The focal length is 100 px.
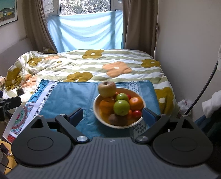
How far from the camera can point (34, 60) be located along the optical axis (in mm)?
1152

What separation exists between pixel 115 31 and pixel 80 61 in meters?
0.827

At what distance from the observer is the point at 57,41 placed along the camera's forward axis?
1586mm

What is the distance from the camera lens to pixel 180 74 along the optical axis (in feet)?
2.883

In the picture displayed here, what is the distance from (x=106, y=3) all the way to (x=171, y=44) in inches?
46.31

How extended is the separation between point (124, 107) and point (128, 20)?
1.448m

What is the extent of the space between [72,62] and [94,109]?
3.238ft

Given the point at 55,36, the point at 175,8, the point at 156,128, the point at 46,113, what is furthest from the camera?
the point at 55,36

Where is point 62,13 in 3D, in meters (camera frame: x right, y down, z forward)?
(-0.834, -1.221, 1.300)

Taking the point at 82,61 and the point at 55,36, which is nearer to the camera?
the point at 82,61

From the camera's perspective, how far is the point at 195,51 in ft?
2.019

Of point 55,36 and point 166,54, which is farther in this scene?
point 55,36

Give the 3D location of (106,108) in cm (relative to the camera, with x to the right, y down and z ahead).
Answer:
(-1.7, 8.6, 36.4)

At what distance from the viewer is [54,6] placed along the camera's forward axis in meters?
1.180

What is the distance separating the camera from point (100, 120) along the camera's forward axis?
1.095 feet

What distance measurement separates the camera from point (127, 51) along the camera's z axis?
133.7 cm

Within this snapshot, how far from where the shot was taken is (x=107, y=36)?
160.3 centimetres
